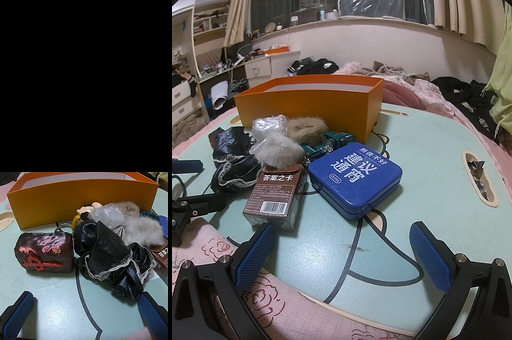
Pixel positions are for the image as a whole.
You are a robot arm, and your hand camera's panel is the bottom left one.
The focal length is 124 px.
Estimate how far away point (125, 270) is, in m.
0.100
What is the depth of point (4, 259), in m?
0.144
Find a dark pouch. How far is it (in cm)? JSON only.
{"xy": [45, 253], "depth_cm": 10.6}
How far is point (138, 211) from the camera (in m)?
0.160
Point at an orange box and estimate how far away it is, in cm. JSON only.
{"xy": [81, 203], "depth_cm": 16.4}
